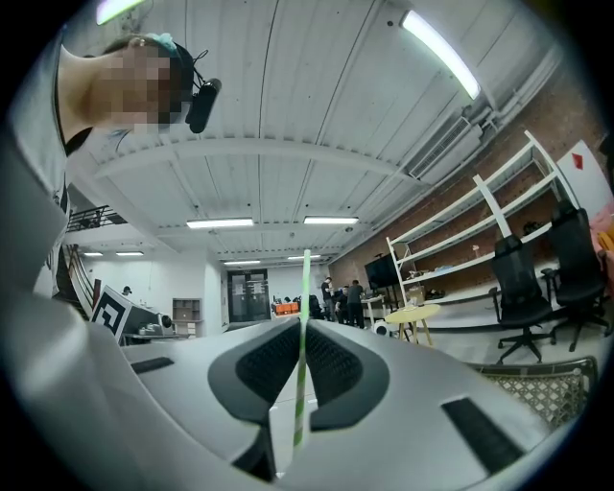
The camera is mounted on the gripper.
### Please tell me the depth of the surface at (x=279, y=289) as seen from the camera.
5.05 m

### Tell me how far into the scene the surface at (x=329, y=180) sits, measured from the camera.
2.27 m

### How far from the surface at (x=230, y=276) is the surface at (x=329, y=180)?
4.75 m

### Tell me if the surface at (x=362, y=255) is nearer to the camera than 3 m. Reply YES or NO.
NO

